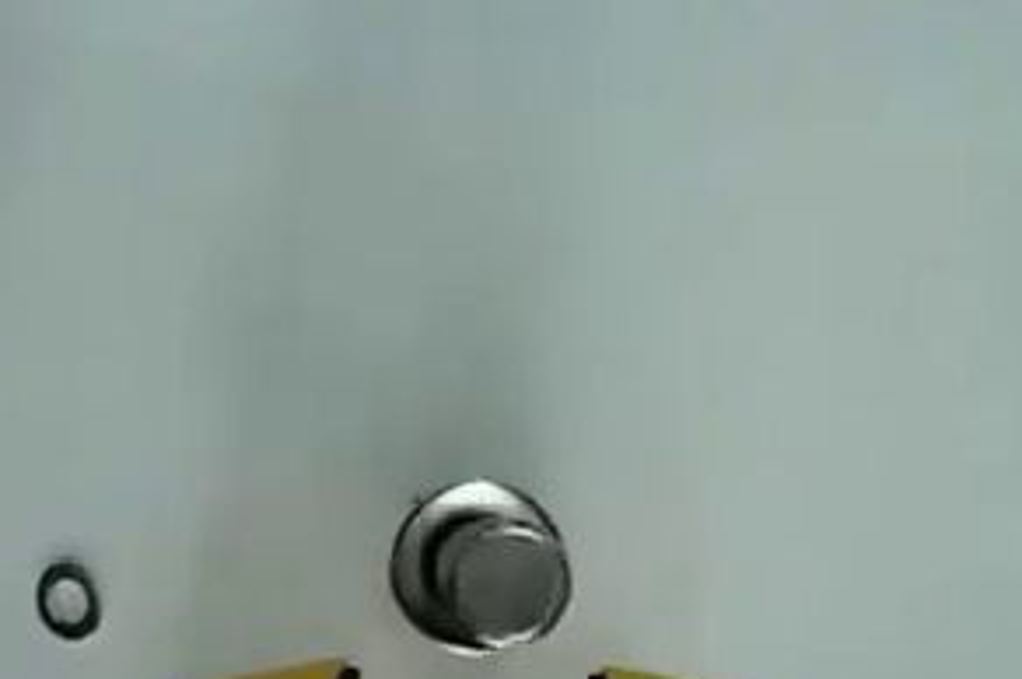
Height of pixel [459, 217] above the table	0 centimetres.
